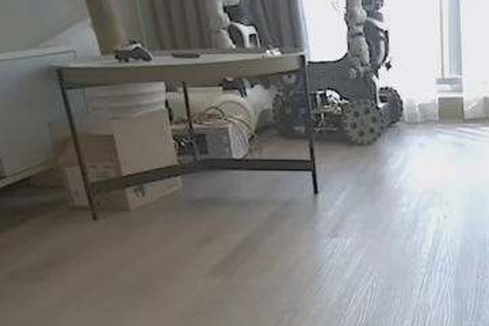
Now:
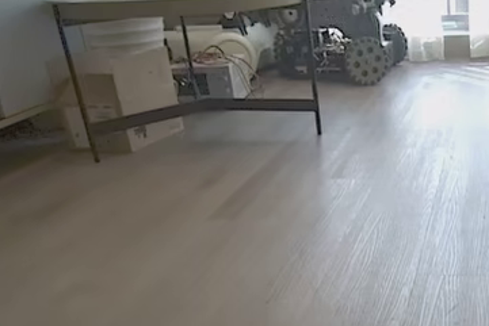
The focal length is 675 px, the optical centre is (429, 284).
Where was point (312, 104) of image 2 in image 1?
[309, 164]
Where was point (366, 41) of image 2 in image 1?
[363, 103]
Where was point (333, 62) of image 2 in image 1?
[331, 123]
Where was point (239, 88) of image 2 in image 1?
[237, 148]
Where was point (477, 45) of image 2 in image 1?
[470, 107]
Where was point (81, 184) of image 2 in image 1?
[78, 242]
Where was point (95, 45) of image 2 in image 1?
[97, 106]
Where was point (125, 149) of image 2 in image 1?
[123, 207]
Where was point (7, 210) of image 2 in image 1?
[3, 268]
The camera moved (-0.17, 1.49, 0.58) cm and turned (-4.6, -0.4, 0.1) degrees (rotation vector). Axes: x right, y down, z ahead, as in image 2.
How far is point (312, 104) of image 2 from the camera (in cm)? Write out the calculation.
In image 1: (309, 164)
Lens distortion: small
Corrected for the turn = (309, 164) rotated by (4.6, 0.4, -0.1) degrees = (312, 108)
Parallax in y = 108 - 104 = 4 px, too small to triangulate
Depth ≈ 239.1 cm
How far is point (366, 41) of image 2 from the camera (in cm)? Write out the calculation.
In image 1: (363, 103)
Lens distortion: small
Corrected for the turn = (363, 103) rotated by (4.6, 0.4, -0.1) degrees = (366, 44)
Parallax in y = 44 - 41 = 3 px, too small to triangulate
Depth ≈ 323.3 cm
